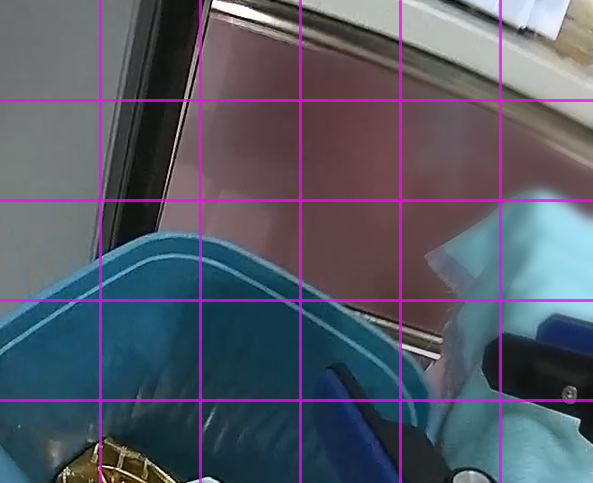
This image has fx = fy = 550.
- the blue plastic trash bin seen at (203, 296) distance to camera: 33 centimeters.
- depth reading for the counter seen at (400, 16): 51 centimeters.
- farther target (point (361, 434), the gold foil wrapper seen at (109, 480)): The gold foil wrapper seen at (109, 480).
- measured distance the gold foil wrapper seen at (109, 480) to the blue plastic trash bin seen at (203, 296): 15 centimeters.
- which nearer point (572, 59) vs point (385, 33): Point (385, 33).
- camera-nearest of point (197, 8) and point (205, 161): Point (197, 8).
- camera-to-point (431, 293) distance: 68 centimeters.
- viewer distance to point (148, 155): 62 centimeters.
